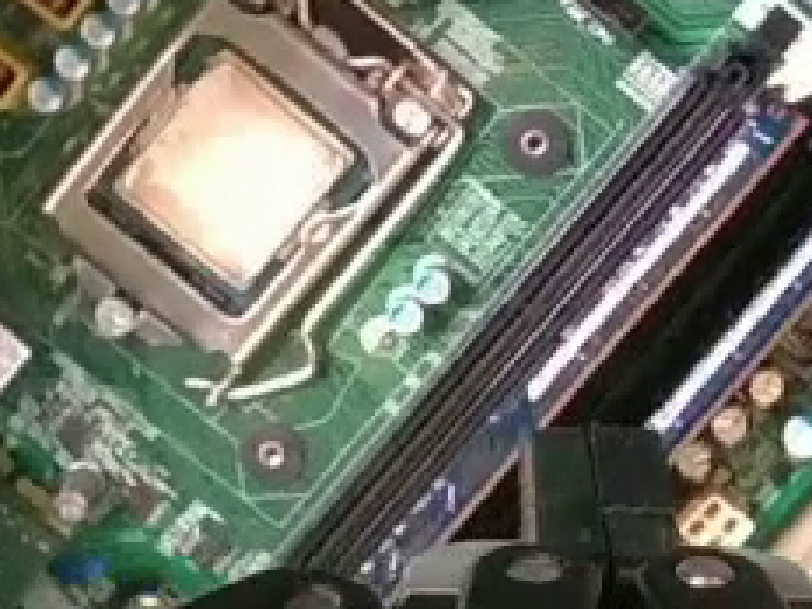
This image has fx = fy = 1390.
Input: Tell me the distance from the camera to the CPU socket.
Output: 9.6 in
Input: I'm curious how wide the CPU socket is.
Output: 2.6 in
Input: I'd like to know the distance between the green motherboard at (148,19) and the CPU socket at (288,124).
Output: 1.2 in
